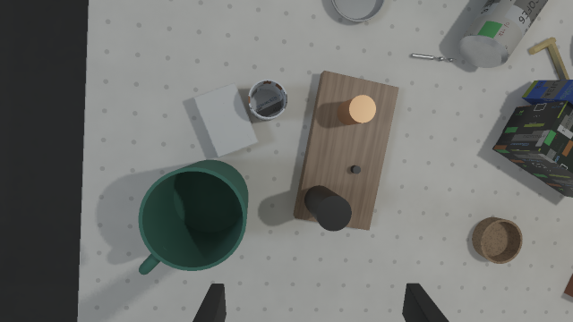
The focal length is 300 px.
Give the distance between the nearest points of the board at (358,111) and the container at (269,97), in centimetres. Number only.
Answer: 4
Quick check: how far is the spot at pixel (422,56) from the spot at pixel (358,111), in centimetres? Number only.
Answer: 13
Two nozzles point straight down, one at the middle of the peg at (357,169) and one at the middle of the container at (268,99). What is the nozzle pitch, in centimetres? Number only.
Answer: 12
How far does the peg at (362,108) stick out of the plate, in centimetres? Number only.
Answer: 4
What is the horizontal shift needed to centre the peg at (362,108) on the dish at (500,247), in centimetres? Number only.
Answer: 25
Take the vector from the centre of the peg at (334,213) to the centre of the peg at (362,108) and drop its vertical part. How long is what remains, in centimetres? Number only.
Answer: 10
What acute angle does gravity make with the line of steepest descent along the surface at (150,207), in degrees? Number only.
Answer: 0
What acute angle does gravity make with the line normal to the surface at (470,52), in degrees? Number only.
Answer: 90
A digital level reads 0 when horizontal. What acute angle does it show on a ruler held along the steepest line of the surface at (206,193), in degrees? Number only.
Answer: 0
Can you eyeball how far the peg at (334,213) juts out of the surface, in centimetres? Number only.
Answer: 6
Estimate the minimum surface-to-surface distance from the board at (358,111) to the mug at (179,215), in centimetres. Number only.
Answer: 5
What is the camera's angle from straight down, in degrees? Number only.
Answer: 7
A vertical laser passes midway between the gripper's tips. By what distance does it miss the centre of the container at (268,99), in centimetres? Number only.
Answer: 12
